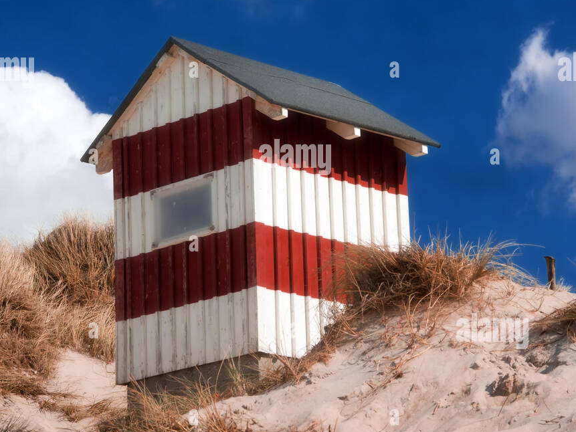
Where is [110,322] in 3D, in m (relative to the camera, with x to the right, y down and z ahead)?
(-3.62, 2.17, 19.66)

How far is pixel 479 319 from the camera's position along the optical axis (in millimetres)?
9755

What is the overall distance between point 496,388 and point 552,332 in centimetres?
100

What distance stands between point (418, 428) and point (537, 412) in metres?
1.05

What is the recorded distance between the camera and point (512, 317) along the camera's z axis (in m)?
9.69

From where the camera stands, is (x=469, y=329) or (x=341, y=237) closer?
(x=469, y=329)

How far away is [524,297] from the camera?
399 inches

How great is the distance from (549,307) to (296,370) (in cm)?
269

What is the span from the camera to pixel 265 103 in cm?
1166

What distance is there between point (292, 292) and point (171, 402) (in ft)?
7.84

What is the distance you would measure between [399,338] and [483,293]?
1.05 metres

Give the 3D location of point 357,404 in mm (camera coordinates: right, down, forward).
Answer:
(647, 1750, 8979)

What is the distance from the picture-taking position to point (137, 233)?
1276 centimetres

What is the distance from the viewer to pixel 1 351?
55.0 ft

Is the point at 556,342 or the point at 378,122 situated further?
the point at 378,122

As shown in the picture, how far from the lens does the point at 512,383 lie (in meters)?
8.34

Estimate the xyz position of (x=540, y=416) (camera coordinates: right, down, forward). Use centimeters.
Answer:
(204, 162, 779)

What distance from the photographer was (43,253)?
71.2ft

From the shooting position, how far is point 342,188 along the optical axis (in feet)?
41.5

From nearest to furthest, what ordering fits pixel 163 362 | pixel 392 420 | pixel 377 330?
pixel 392 420 < pixel 377 330 < pixel 163 362

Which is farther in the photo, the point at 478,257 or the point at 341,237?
the point at 341,237

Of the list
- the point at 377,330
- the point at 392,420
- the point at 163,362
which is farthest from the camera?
the point at 163,362

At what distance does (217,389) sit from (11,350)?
699cm
